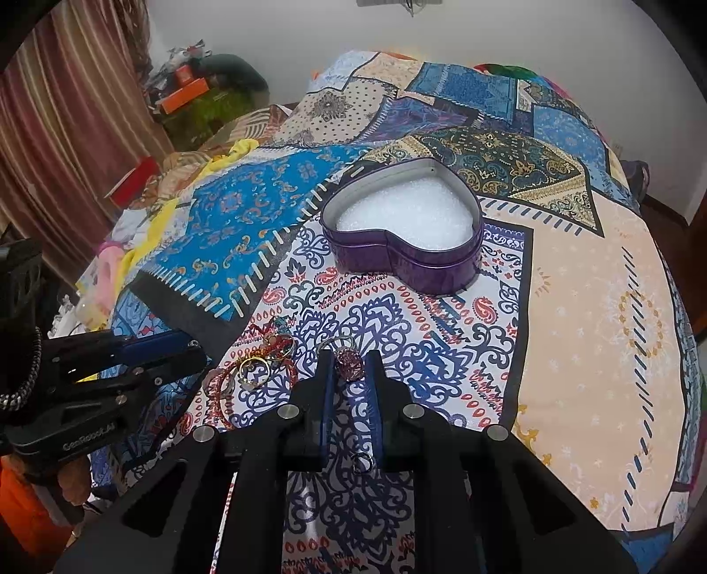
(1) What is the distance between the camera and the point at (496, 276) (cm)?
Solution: 15.2
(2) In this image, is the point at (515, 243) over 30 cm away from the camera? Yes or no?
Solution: No.
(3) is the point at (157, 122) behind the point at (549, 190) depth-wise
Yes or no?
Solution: Yes.
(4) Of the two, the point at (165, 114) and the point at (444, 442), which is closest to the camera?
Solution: point at (444, 442)
